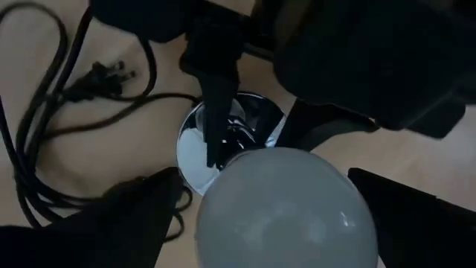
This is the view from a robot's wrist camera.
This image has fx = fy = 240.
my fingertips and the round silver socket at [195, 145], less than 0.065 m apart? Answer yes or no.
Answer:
No
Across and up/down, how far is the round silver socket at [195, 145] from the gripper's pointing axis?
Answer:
0.048 m left; 0.024 m down
